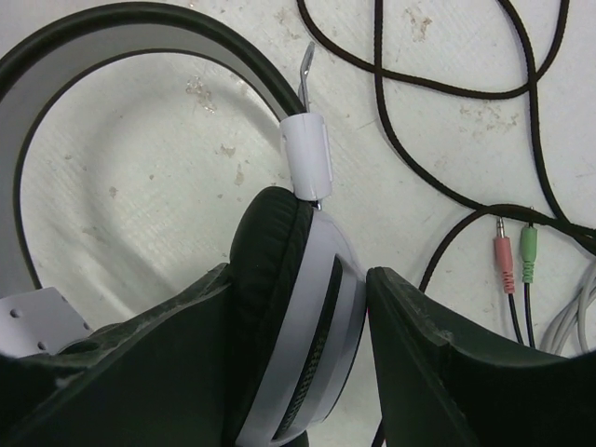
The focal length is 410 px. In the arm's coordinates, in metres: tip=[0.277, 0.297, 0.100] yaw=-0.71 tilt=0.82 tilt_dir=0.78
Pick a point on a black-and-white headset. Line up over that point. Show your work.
Black-and-white headset: at (3, 121)
Where the gripper would land: (302, 272)
Gap right in the image ≈ -0.118 m
Gap up in the image ≈ 0.057 m
Image right, in the arm's axes = (cos(yaw), sin(yaw)) = (cos(-0.71), sin(-0.71)) = (0.758, -0.652)
Image up, in the arm's axes = (-sin(yaw), cos(yaw)) = (0.652, 0.758)
Move = gap right × image right + gap up × image up = -0.118 × (0.758, -0.652) + 0.057 × (0.652, 0.758) = (-0.052, 0.120) m
Goal = tip + move = (0.277, 0.297) + (-0.052, 0.120) = (0.225, 0.417) m
Distance to move = √((-0.052)² + 0.120²) = 0.131 m
Lined up already (within 0.02 m)? 0.131 ≥ 0.02, so no
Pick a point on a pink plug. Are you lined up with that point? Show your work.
Pink plug: at (504, 253)
Where the gripper would land: (302, 272)
Gap right in the image ≈ 0.131 m
Gap up in the image ≈ -0.006 m, ignoring height (the point only appears above the landing spot because of the viewpoint)
Image right, in the arm's axes = (cos(yaw), sin(yaw)) = (cos(-0.71), sin(-0.71)) = (0.758, -0.652)
Image up, in the arm's axes = (-sin(yaw), cos(yaw)) = (0.652, 0.758)
Move = gap right × image right + gap up × image up = 0.131 × (0.758, -0.652) + (-0.006) × (0.652, 0.758) = (0.095, -0.090) m
Goal = tip + move = (0.277, 0.297) + (0.095, -0.090) = (0.372, 0.207) m
Distance to move = √(0.095² + (-0.090)²) = 0.131 m
Lined up (within 0.02 m)? 0.131 ≥ 0.02, so no
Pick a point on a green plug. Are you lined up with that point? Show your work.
Green plug: at (528, 250)
Where the gripper would land: (302, 272)
Gap right in the image ≈ 0.147 m
Gap up in the image ≈ -0.003 m
Image right, in the arm's axes = (cos(yaw), sin(yaw)) = (cos(-0.71), sin(-0.71)) = (0.758, -0.652)
Image up, in the arm's axes = (-sin(yaw), cos(yaw)) = (0.652, 0.758)
Move = gap right × image right + gap up × image up = 0.147 × (0.758, -0.652) + (-0.003) × (0.652, 0.758) = (0.109, -0.098) m
Goal = tip + move = (0.277, 0.297) + (0.109, -0.098) = (0.386, 0.199) m
Distance to move = √(0.109² + (-0.098)²) = 0.147 m
Lined up (within 0.02 m)? 0.147 ≥ 0.02, so no
